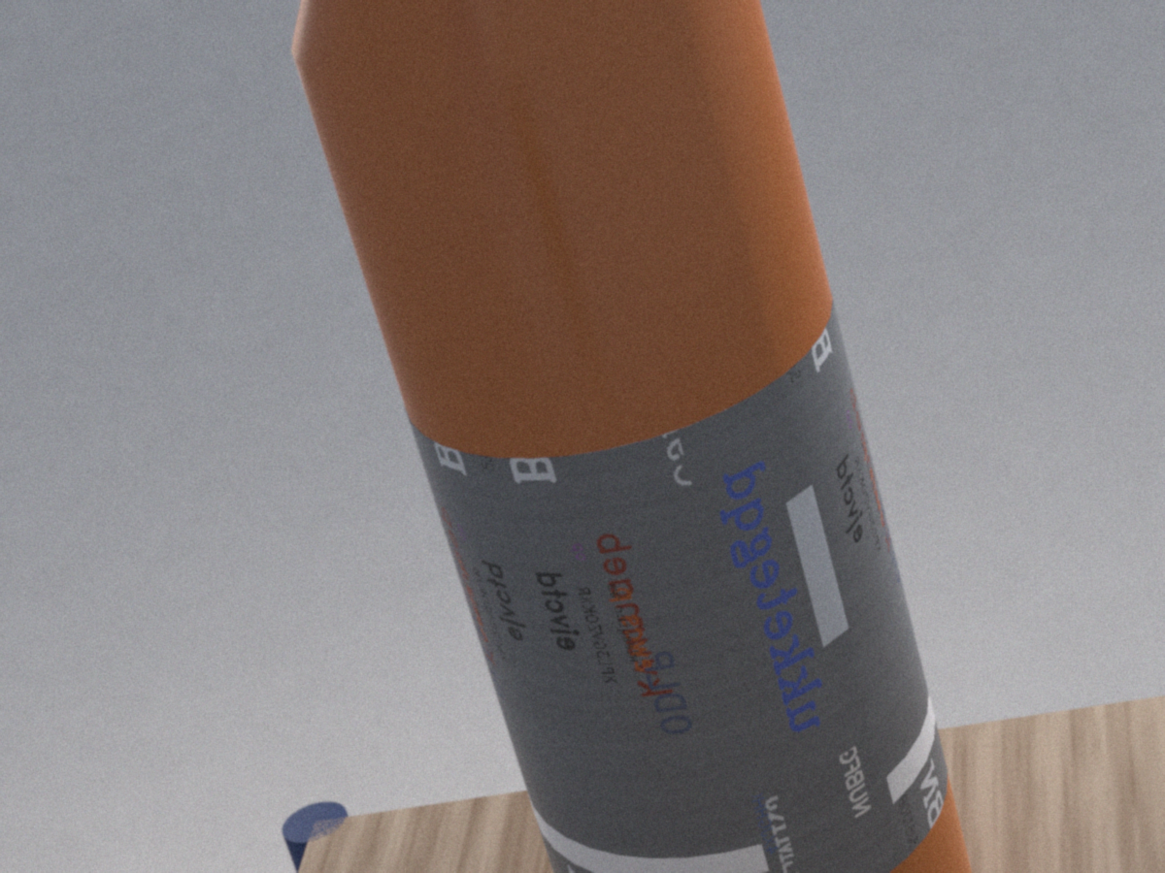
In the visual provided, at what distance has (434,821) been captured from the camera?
0.77 meters

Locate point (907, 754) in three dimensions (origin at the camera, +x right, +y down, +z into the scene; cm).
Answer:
(6.7, 6.5, 63.2)

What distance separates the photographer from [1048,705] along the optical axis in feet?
4.35

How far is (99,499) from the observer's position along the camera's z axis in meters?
1.75

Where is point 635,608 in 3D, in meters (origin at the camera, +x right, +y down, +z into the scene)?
(0.010, 0.033, 0.593)

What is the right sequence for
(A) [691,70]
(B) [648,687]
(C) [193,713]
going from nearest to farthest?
(A) [691,70]
(B) [648,687]
(C) [193,713]

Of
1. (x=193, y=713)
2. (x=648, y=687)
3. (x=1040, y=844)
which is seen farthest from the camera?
(x=193, y=713)

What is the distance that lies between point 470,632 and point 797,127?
0.58m

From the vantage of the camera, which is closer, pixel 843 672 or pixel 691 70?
pixel 691 70

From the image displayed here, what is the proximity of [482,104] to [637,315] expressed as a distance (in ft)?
0.16

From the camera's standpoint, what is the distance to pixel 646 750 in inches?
23.97

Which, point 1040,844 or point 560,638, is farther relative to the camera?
point 1040,844

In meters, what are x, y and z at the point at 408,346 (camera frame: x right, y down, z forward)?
(-0.033, -0.017, 0.587)

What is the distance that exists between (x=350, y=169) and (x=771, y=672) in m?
0.13

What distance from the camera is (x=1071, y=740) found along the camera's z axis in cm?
72.8

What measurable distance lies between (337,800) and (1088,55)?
80.5 cm

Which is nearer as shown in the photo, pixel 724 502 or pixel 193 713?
pixel 724 502

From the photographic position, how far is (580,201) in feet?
1.82

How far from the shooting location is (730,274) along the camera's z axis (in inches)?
22.46

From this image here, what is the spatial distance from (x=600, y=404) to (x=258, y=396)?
1.26 metres

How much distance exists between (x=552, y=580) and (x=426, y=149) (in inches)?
3.63

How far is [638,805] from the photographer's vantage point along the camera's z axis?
2.024ft

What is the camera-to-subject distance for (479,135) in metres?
0.55
